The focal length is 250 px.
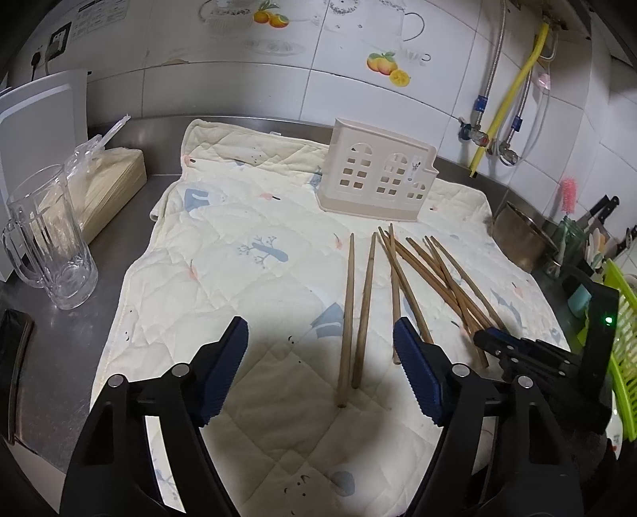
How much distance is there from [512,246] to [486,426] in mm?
420

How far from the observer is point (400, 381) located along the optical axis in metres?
0.190

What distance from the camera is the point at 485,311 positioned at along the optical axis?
28.6 cm

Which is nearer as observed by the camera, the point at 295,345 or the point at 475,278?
the point at 295,345

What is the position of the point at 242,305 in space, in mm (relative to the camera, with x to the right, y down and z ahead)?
(-74, 45, 220)

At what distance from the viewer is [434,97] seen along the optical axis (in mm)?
411

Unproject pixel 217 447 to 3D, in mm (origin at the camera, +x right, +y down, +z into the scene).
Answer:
(-70, 130, 118)

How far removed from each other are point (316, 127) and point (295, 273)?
0.296m

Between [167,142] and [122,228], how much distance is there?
0.662 feet

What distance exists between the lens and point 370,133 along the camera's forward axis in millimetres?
310

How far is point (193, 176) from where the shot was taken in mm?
366

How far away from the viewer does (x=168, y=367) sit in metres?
0.152

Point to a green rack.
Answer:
(621, 358)

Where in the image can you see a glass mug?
[47,254]

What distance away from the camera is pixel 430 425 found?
158mm

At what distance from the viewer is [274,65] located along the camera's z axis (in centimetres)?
33.9

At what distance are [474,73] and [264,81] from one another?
47.2 cm

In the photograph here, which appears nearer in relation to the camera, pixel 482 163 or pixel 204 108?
pixel 204 108

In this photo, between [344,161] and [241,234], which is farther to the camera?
[344,161]
